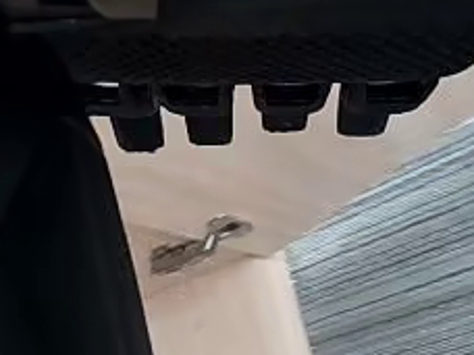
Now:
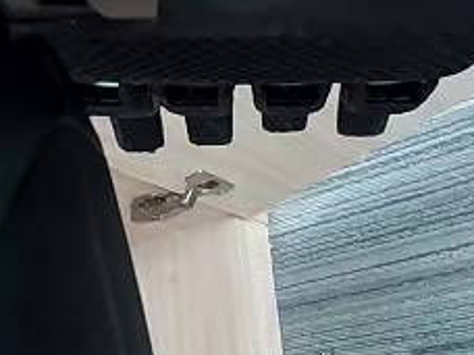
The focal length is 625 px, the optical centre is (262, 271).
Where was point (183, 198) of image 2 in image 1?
[204, 245]
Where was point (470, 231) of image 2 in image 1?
out of view
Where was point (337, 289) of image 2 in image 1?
[370, 320]
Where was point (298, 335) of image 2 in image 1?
out of view
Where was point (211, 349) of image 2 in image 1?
out of view
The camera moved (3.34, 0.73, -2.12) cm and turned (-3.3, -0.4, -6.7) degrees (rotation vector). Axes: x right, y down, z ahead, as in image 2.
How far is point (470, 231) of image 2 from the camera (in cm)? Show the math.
Same point in image 1: out of view, so can't triangulate
Depth by eye ≈ 63.4 cm
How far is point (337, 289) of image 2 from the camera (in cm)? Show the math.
Same point in image 1: (370, 320)
Lens distortion: small
Corrected for the turn = (370, 320) rotated by (3.3, 0.4, 6.7) degrees = (370, 297)
Shift in x = 370 - 337 = 33 px
Pixels from centre = 370 - 262 = 108 px
Depth = (focal length × move right - pixels from centre × move ahead) / shift = (625 × 3.34 - 108 × (-2.12)) / 33 = (2087.5 - (-228.96)) / 33 = 2316.46 / 33 = 70.2 cm
